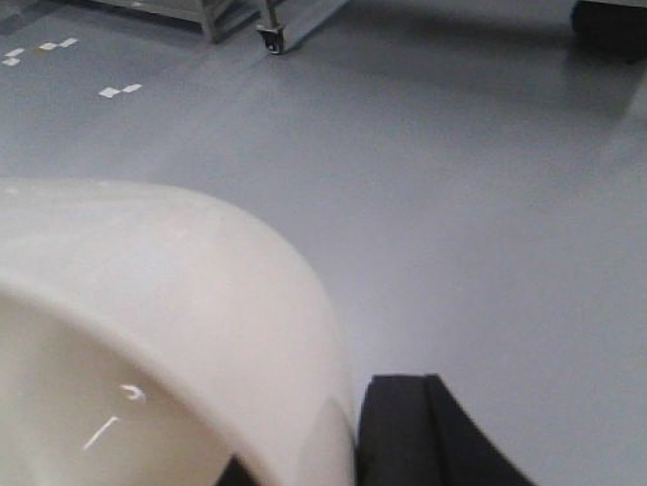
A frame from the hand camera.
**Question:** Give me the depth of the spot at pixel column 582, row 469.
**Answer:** Its depth is about 3.6 feet.

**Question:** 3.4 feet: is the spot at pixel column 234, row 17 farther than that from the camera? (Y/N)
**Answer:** Y

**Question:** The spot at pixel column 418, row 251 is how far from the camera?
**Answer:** The depth is 4.9 feet.

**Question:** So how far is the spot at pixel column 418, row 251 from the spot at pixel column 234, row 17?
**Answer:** About 5.0 feet apart.

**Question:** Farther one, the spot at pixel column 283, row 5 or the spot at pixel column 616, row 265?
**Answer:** The spot at pixel column 283, row 5.

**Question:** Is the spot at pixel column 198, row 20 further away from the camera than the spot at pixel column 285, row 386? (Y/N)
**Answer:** Y

